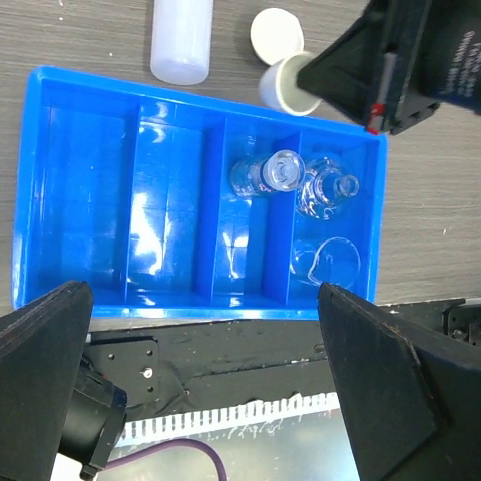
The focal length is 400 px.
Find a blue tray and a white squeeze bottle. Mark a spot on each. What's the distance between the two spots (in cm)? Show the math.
Blue tray: at (127, 205), depth ≈ 39.5 cm
White squeeze bottle: at (181, 39), depth ≈ 37.0 cm
Offset in the image plane ≈ 16.5 cm
Depth offset = 39.5 - 37.0 = 2.5 cm
Distance = sqrt(offset in the image plane^2 + depth offset^2) = sqrt(16.5^2 + 2.5^2) = 16.7 cm
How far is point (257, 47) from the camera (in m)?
0.426
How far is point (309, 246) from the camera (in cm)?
46.7
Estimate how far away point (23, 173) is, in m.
0.304
